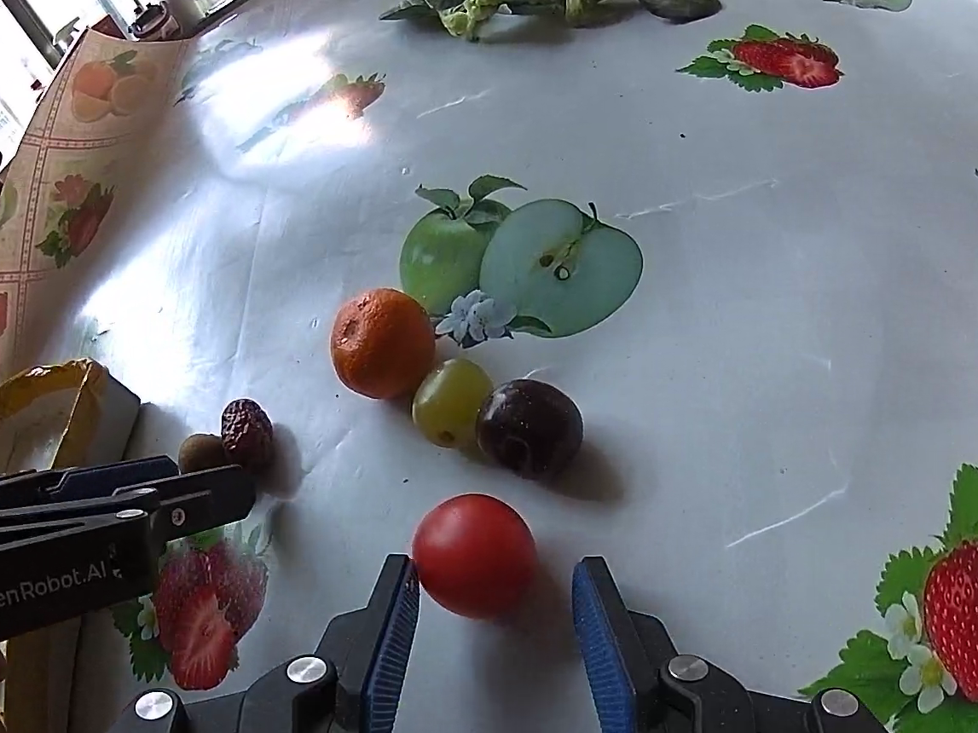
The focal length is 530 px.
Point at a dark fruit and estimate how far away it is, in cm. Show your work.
Pixel: (530, 427)
Edge pixels: (487, 399), (572, 456)
Apparent size = √((572 − 487)² + (456 − 399)²) = 102 px
Real size ≈ 2.7 cm
Distance from the camera = focal length × real size / apparent size = 530 × 2.7 / 102 = 14.0 cm
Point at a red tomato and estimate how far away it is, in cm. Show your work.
Pixel: (474, 554)
Edge pixels: (419, 523), (528, 586)
Apparent size = √((528 − 419)² + (586 − 523)²) = 126 px
Real size ≈ 3.0 cm
Distance from the camera = focal length × real size / apparent size = 530 × 3.0 / 126 = 12.6 cm
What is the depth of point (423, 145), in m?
0.218
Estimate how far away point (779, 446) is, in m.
0.125
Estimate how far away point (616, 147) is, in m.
0.189
